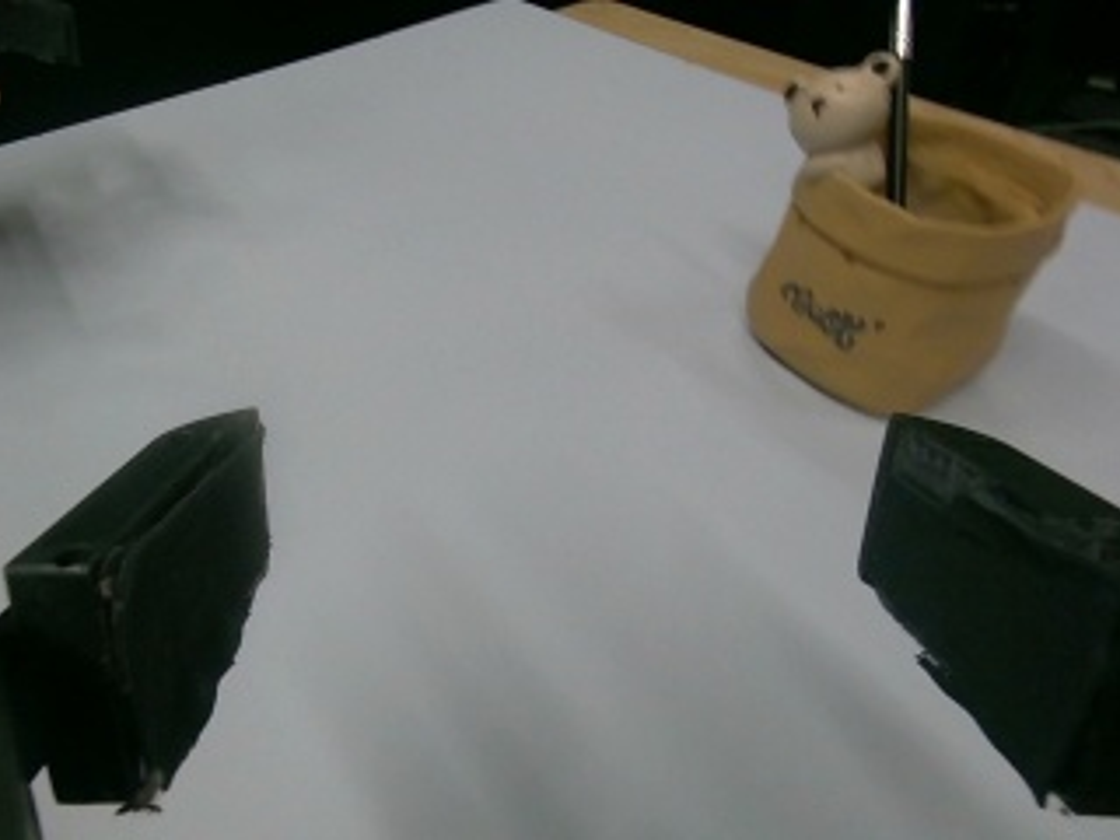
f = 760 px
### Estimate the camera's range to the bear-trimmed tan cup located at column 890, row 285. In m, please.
0.231 m

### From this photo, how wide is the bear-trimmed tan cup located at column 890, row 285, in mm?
73 mm

